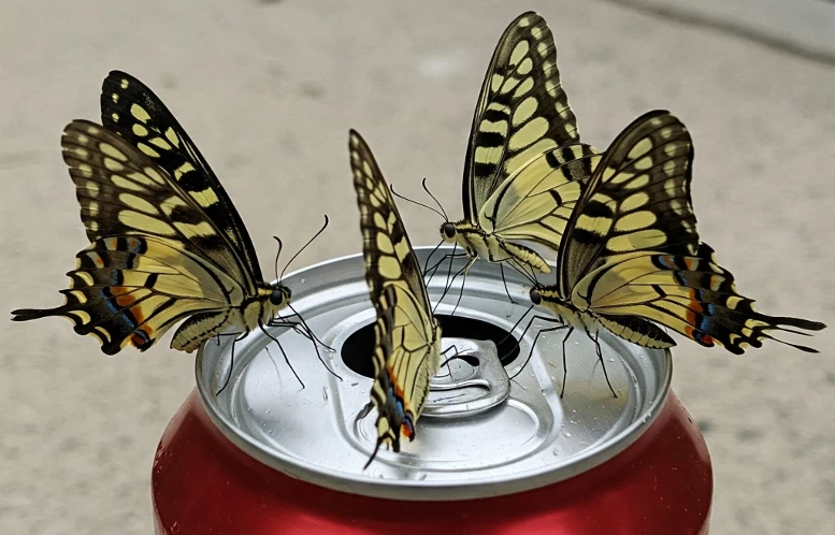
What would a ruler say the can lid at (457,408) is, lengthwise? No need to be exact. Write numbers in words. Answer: Five centimetres.
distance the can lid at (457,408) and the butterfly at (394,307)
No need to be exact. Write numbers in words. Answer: Two centimetres.
